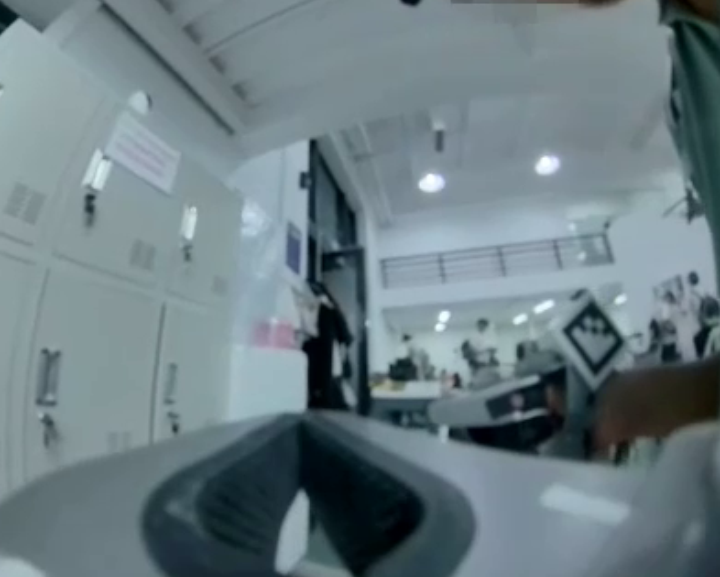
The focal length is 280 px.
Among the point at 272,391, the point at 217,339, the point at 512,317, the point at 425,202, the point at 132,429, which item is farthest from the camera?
the point at 425,202

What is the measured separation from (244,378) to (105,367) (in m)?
0.447

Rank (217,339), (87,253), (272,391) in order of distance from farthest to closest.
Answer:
(272,391), (217,339), (87,253)

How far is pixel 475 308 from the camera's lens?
6039 mm

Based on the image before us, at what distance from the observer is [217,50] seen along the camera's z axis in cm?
115.1

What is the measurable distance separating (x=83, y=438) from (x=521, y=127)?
6017 mm

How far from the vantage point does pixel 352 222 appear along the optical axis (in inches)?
240.29

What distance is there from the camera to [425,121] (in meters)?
4.316

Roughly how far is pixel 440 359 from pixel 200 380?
581.3cm

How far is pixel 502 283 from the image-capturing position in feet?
19.529

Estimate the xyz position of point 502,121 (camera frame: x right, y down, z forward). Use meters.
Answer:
(2.549, -2.764, 4.180)

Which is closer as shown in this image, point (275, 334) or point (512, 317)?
point (275, 334)

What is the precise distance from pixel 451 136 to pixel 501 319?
3812 millimetres

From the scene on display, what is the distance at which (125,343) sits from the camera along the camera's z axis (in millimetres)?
461

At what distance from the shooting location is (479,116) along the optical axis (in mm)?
4112

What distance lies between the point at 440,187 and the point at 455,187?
337 millimetres

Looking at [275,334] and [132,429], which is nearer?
[132,429]

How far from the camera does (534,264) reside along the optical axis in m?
5.850

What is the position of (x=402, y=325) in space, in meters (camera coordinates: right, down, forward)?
(0.961, 0.828, 6.332)

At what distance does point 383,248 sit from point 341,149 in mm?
2781

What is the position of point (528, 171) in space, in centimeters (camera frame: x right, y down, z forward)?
(363.5, -238.2, 533.3)

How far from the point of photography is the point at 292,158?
8.264 feet

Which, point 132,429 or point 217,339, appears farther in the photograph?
point 217,339
